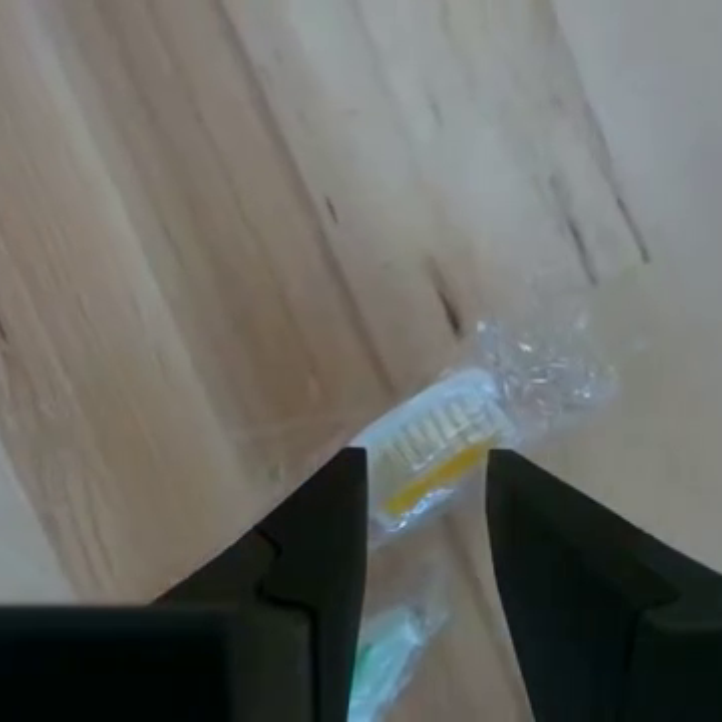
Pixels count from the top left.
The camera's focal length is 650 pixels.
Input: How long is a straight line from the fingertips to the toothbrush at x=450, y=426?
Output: The gap is 17mm.
